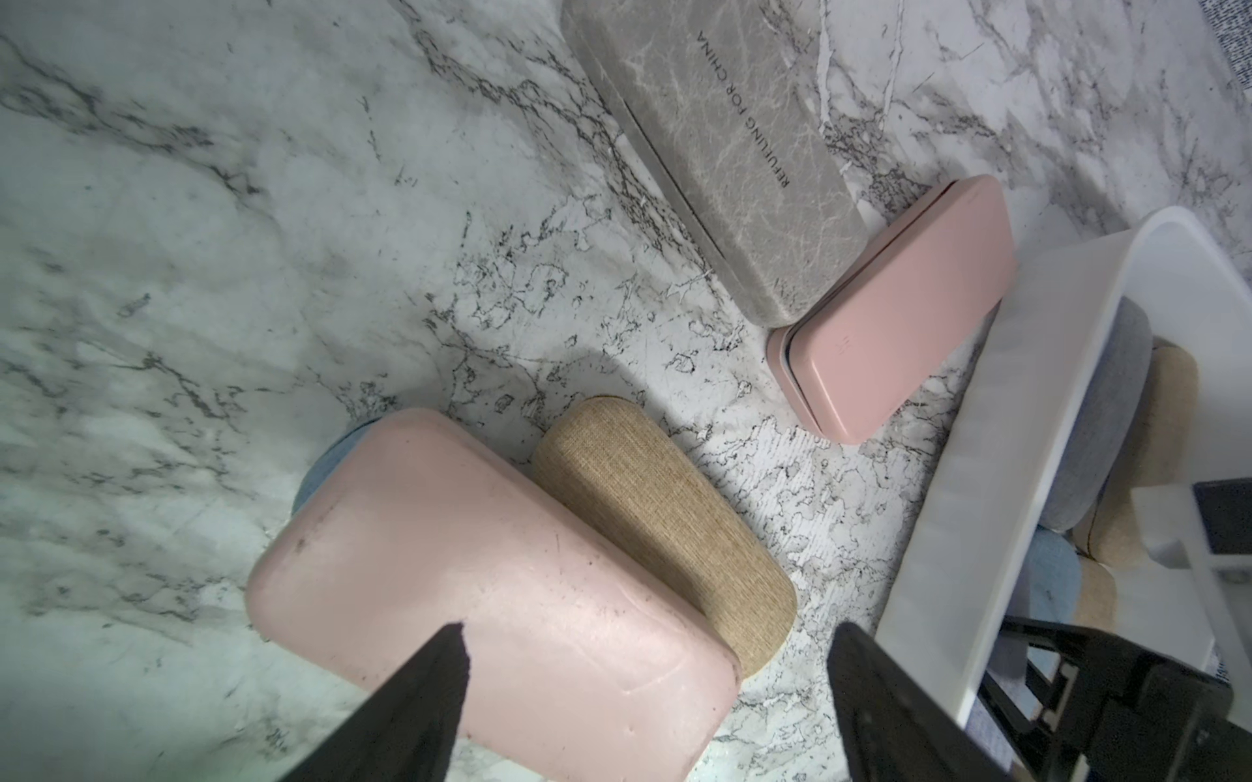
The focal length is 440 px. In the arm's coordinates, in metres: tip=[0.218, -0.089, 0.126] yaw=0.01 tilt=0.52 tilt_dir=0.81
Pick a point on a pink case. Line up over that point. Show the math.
Pink case: pixel (475, 541)
Spot straight below the gripper: (579, 547)
Offset right in the image ≈ -0.032 m
Offset up in the image ≈ 0.007 m
Image right, in the arm's axes = (cos(yaw), sin(yaw)) = (cos(0.01), sin(0.01)) = (1.000, 0.010)
Image up, in the arm's axes = (-sin(yaw), cos(yaw)) = (-0.010, 1.000)
Move = offset right × image right + offset up × image up = -0.032 × (1.000, 0.010) + 0.007 × (-0.010, 1.000) = (-0.032, 0.007) m
Target = tip + move = (0.218, -0.089) + (-0.032, 0.007) = (0.186, -0.082) m
Distance to move = √((-0.032)² + 0.007²) = 0.033 m
Lined up to begin with (within 0.02 m)? 0.033 ≥ 0.02, so no
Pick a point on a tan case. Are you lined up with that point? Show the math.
Tan case: pixel (649, 513)
Spot straight below the gripper: (579, 547)
Offset right in the image ≈ 0.037 m
Offset up in the image ≈ -0.004 m
Image right, in the arm's axes = (cos(yaw), sin(yaw)) = (cos(0.01), sin(0.01)) = (1.000, 0.010)
Image up, in the arm's axes = (-sin(yaw), cos(yaw)) = (-0.010, 1.000)
Move = offset right × image right + offset up × image up = 0.037 × (1.000, 0.010) + (-0.004) × (-0.010, 1.000) = (0.037, -0.004) m
Target = tip + move = (0.218, -0.089) + (0.037, -0.004) = (0.255, -0.093) m
Distance to move = √(0.037² + (-0.004)²) = 0.037 m
Lined up (within 0.02 m)? 0.037 ≥ 0.02, so no
